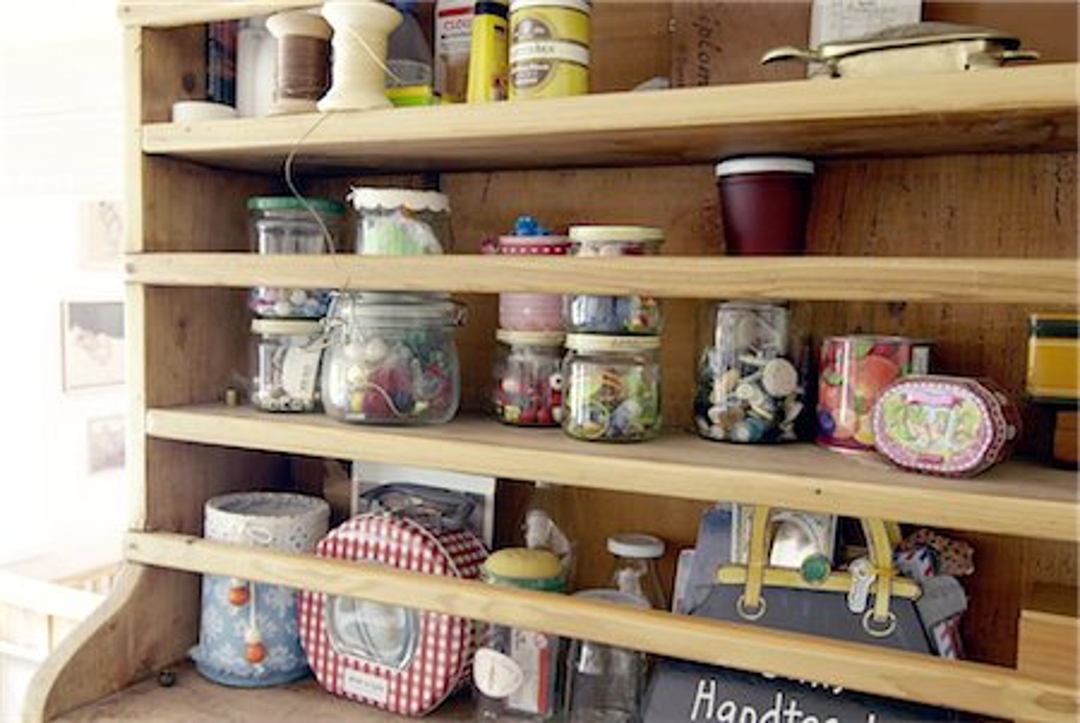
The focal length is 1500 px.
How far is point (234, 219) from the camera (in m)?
1.357
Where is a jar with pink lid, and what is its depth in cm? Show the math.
Position in the image: (529, 301)
Edge pixels: (529, 217), (531, 330)
Apparent span = √((531 − 529)² + (330 − 217)²) = 113 px
Physical span ≈ 9.2 cm
Depth = focal length × physical span ÷ apparent span = 1500 × 9.2 ÷ 113 = 122.1 cm
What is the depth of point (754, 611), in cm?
112.2
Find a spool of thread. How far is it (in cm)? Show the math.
Position in the image: (301, 61)
Edge pixels: (298, 111), (301, 10)
Apparent span = √((301 − 298)² + (111 − 10)²) = 101 px
Physical span ≈ 8.2 cm
Depth = focal length × physical span ÷ apparent span = 1500 × 8.2 ÷ 101 = 121.8 cm
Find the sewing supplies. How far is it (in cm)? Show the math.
Position in the image: (747, 378)
Edge pixels: (745, 440), (752, 303)
Apparent span = √((752 − 745)² + (440 − 303)²) = 137 px
Physical span ≈ 10.6 cm
Depth = focal length × physical span ÷ apparent span = 1500 × 10.6 ÷ 137 = 116.1 cm
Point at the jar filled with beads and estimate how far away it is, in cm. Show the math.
Position in the image: (392, 361)
Edge pixels: (325, 359), (457, 363)
Apparent span = √((457 − 325)² + (363 − 359)²) = 132 px
Physical span ≈ 10.8 cm
Depth = focal length × physical span ÷ apparent span = 1500 × 10.8 ÷ 132 = 122.7 cm
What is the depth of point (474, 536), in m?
1.284
